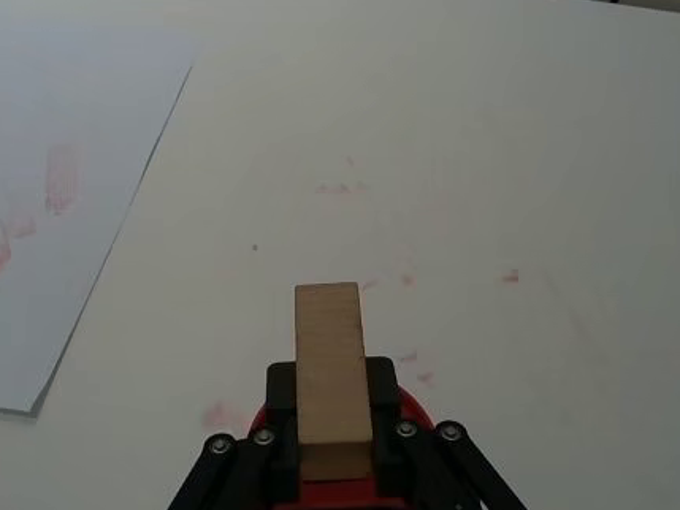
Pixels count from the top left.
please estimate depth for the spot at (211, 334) about 246 millimetres
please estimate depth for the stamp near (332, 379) about 158 millimetres
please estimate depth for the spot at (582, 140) about 316 millimetres
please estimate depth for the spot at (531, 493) about 227 millimetres
